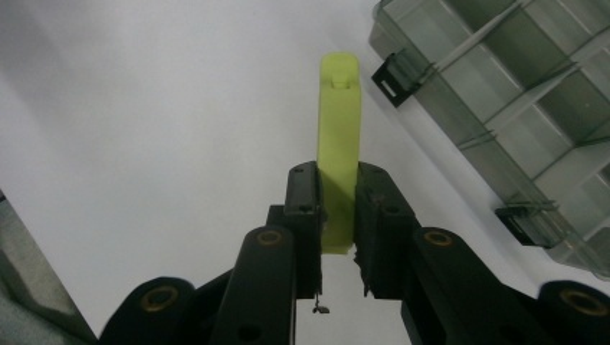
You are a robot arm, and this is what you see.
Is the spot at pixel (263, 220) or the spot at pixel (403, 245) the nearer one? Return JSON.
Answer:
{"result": "spot at pixel (403, 245)"}
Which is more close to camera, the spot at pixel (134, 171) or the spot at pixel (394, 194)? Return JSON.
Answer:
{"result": "spot at pixel (394, 194)"}
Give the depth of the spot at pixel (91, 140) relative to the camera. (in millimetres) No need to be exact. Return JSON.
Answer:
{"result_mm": 214}
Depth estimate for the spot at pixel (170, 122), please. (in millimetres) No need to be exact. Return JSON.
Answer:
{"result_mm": 215}
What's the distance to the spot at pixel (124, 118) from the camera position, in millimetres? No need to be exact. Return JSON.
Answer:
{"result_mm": 216}
